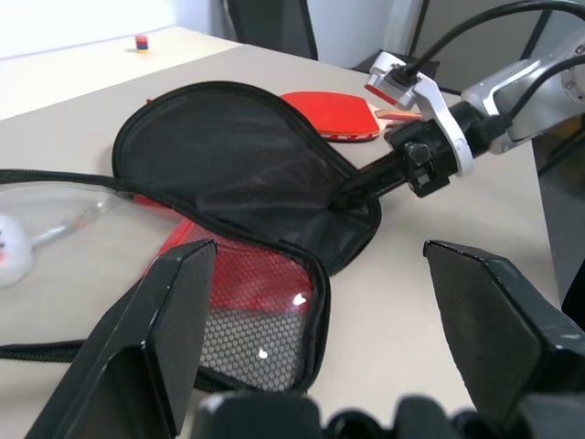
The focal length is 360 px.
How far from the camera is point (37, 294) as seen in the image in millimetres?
233

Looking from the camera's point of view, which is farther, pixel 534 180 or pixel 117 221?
pixel 534 180

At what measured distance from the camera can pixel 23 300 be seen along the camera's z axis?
22.8cm

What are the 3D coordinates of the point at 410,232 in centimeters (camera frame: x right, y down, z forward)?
(10.8, 0.9, 33.0)

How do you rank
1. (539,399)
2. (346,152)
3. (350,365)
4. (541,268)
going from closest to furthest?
(539,399) → (350,365) → (541,268) → (346,152)

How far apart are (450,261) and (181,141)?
1.050 ft

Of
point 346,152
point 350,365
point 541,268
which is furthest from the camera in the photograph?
point 346,152

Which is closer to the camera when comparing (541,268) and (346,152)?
(541,268)

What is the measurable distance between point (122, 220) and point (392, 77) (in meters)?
0.238

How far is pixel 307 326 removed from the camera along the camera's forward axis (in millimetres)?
232

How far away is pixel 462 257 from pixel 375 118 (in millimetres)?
482

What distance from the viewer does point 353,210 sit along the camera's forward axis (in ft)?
1.092

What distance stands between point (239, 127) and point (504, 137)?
24.5 centimetres

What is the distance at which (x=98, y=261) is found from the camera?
0.259 m

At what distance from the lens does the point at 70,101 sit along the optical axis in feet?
1.527

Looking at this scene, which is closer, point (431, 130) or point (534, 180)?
point (431, 130)

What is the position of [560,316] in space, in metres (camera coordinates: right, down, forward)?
(0.047, 0.016, 0.063)

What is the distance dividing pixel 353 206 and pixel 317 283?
0.336 feet

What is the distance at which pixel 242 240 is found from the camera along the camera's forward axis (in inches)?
10.60

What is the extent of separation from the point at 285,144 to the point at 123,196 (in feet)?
0.552

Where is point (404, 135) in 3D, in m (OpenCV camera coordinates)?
(0.088, -0.069, 0.283)

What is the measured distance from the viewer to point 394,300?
264mm

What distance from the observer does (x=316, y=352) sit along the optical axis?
218 mm
